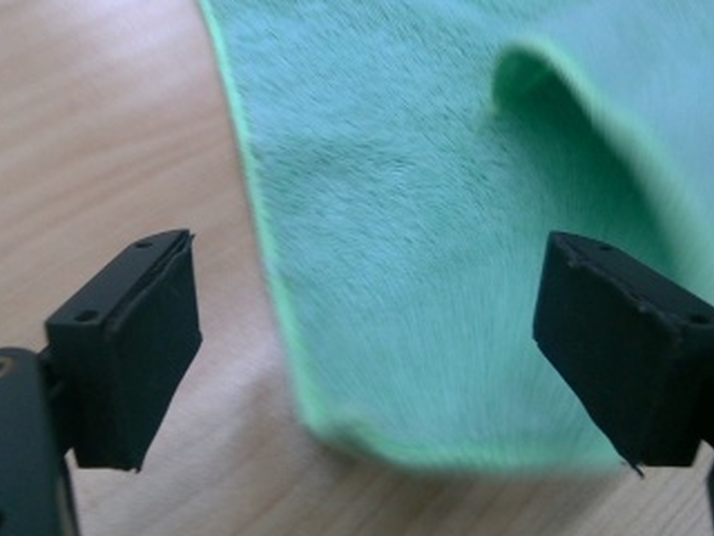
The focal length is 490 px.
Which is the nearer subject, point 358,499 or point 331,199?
point 358,499

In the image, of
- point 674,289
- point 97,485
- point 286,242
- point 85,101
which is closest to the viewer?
point 674,289

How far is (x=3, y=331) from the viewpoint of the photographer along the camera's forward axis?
0.475 feet

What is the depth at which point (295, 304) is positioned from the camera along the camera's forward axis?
6.01 inches

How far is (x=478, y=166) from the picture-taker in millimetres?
178

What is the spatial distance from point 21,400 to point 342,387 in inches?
3.68

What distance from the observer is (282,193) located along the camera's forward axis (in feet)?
0.557

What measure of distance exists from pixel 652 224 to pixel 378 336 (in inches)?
4.03

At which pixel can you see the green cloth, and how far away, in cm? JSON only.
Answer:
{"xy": [487, 224], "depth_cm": 16.8}

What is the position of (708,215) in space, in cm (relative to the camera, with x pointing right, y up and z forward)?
(12.1, 1.8, 17.1)

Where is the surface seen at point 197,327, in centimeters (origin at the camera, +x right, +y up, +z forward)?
(-3.4, -1.2, 10.0)

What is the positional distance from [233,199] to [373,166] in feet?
0.169

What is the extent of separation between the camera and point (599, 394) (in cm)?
8.6

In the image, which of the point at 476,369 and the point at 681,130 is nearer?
the point at 476,369

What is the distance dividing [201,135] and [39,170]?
6.0cm

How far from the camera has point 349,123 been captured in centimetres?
18.4

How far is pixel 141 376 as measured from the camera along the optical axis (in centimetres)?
7.6

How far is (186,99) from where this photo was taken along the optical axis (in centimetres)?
18.6
